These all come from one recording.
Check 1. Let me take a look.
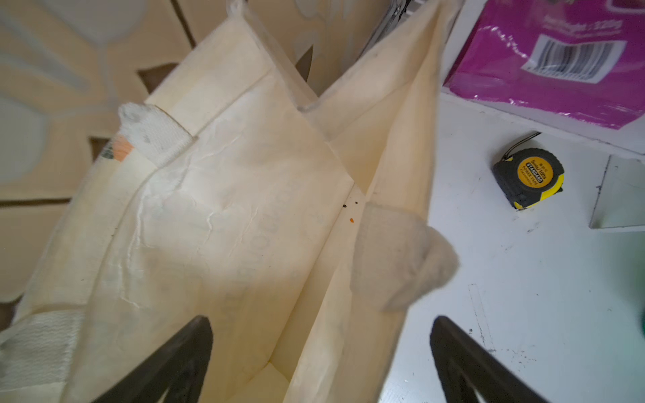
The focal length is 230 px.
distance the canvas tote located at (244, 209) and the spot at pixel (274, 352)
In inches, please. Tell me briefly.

Approximately 9.3 inches.

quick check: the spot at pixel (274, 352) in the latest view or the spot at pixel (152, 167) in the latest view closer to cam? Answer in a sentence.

That would be the spot at pixel (152, 167) in the latest view.

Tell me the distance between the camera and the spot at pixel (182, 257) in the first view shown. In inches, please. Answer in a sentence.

It's about 8.1 inches away.

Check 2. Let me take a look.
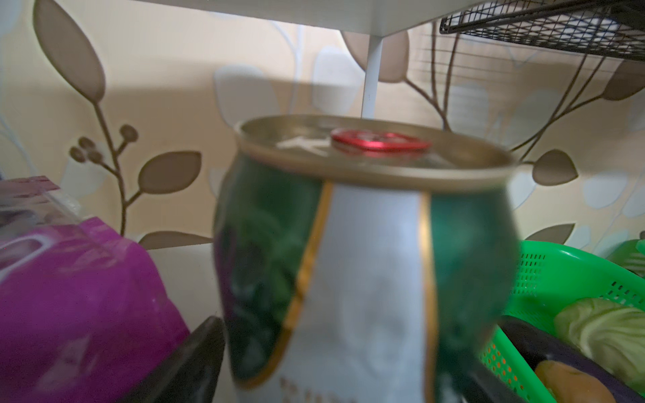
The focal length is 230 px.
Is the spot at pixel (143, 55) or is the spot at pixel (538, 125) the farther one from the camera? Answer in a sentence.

The spot at pixel (538, 125) is further.

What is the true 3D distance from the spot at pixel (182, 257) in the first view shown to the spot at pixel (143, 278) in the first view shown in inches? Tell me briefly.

roughly 1.2 inches

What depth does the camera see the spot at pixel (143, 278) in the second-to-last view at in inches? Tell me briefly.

Roughly 7.2 inches.

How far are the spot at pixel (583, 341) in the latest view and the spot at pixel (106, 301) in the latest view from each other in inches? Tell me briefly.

Somewhere around 17.2 inches.

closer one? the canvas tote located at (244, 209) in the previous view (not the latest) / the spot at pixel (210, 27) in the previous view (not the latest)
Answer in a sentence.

That's the spot at pixel (210, 27) in the previous view (not the latest).

